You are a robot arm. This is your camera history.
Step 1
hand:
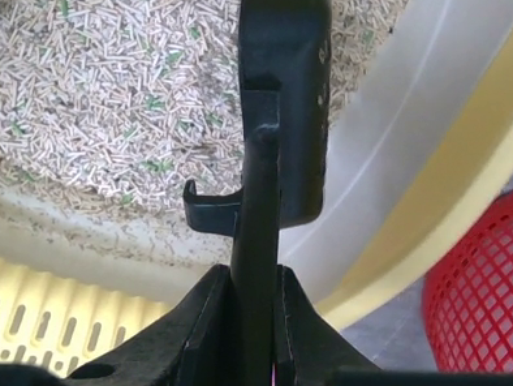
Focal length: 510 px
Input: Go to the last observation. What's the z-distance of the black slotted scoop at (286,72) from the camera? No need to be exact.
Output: About 0.16 m from the camera.
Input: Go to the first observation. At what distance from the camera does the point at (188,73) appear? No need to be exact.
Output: The camera is 0.27 m from the point at (188,73).
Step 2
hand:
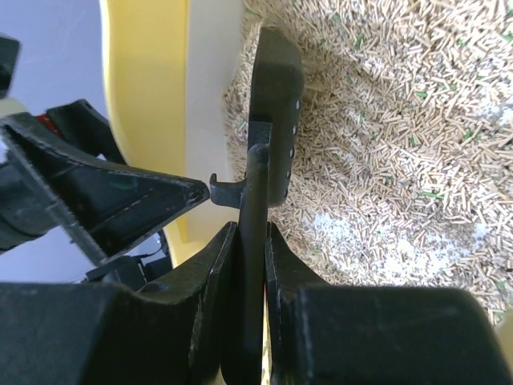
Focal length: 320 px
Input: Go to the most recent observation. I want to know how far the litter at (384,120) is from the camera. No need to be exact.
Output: The camera is 0.20 m from the litter at (384,120).
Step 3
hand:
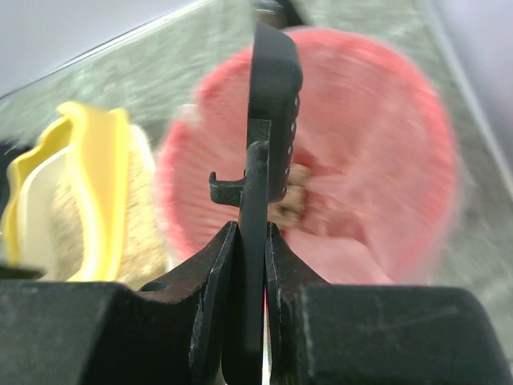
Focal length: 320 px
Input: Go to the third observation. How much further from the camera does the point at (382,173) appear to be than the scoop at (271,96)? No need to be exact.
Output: The point at (382,173) is 0.14 m farther back.
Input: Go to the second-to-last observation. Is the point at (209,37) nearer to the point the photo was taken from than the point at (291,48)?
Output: no
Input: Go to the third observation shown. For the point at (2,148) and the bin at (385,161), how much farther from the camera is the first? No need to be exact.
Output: The point at (2,148) is 0.33 m farther back.
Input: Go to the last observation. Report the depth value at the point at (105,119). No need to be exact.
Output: The point at (105,119) sits about 0.50 m away.
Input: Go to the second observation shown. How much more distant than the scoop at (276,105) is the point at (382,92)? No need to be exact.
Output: The point at (382,92) is farther by 0.03 m.
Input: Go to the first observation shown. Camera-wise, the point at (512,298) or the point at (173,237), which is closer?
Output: The point at (512,298) is nearer the lens.
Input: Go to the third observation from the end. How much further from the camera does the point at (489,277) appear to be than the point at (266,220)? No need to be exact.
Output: Roughly 0.16 m farther from the camera.
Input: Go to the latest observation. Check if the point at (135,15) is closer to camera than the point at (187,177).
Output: no
